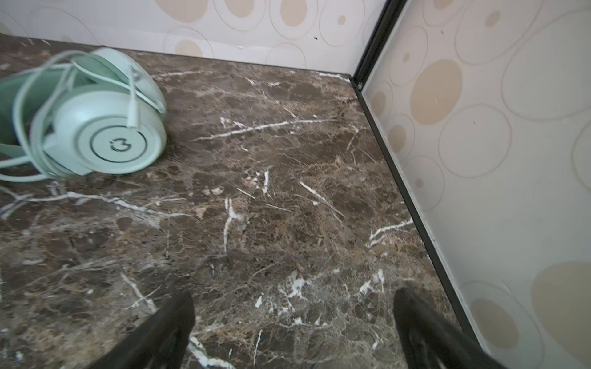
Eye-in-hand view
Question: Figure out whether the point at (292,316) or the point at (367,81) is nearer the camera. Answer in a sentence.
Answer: Weighing the point at (367,81) against the point at (292,316) for camera distance, the nearer is the point at (292,316).

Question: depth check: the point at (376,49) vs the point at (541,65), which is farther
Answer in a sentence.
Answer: Between the point at (376,49) and the point at (541,65), the greater distance from the camera belongs to the point at (376,49).

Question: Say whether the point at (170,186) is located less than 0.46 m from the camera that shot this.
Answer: Yes

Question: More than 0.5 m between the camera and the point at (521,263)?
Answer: No

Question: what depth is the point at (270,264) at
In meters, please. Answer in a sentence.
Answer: The estimated depth of the point at (270,264) from the camera is 0.256 m.

